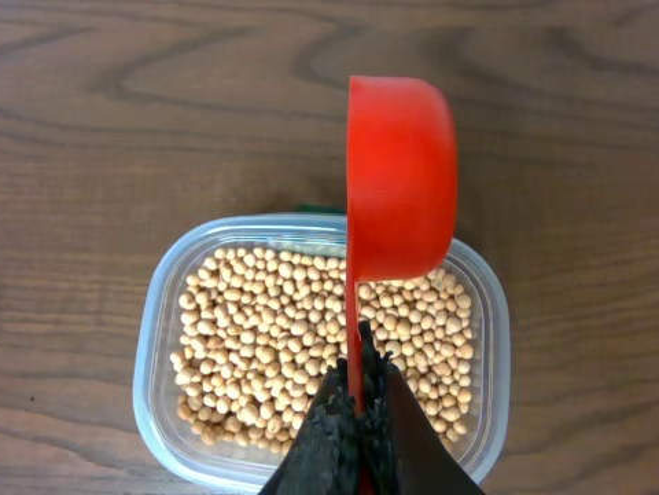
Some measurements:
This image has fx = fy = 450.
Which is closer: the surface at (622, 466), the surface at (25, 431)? the surface at (622, 466)
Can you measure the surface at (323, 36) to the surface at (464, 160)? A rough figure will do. about 13 cm
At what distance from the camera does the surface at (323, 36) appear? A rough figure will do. about 30 cm
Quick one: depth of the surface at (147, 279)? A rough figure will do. about 28 cm
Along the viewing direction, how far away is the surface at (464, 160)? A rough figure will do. about 27 cm
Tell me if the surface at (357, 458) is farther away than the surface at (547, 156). no
